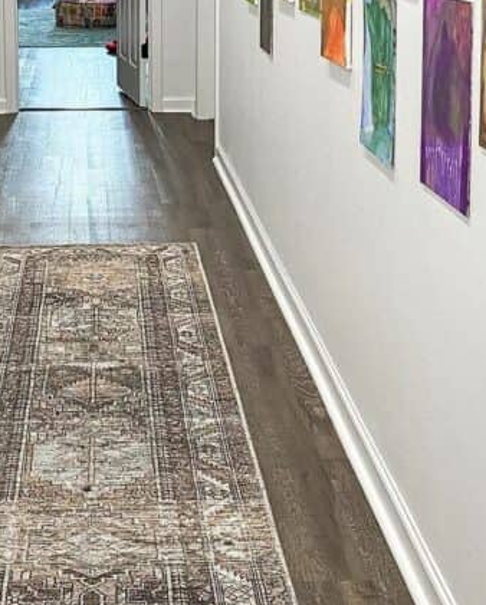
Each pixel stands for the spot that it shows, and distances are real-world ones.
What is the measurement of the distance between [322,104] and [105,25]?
32.3 feet

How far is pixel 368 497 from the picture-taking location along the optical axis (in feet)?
10.9

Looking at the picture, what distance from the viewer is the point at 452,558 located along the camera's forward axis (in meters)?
2.67

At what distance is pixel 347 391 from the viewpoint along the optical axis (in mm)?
3677

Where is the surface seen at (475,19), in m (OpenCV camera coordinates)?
(0.38, -0.46, 2.38)

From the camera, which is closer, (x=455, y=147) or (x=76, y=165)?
(x=455, y=147)

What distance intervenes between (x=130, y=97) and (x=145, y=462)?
5.86 meters

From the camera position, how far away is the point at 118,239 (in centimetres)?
561

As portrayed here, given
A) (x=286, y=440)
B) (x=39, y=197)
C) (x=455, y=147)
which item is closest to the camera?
(x=455, y=147)

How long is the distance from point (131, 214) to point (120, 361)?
6.10 feet

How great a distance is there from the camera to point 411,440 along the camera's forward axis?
9.74ft

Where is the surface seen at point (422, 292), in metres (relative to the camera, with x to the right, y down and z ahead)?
(0.34, -0.02, 2.84)

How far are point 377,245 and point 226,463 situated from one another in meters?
0.66

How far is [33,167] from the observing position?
6.98m

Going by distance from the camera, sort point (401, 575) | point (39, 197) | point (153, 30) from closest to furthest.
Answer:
point (401, 575), point (39, 197), point (153, 30)

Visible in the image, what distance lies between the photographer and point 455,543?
265 centimetres

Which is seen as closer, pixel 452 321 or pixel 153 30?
pixel 452 321

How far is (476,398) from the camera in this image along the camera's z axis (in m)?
2.47

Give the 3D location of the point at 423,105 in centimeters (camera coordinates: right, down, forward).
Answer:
(34, -37, 274)

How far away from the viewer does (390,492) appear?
316cm

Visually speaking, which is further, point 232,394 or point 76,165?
point 76,165

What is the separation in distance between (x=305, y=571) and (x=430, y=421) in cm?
42

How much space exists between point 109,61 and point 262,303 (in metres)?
6.70
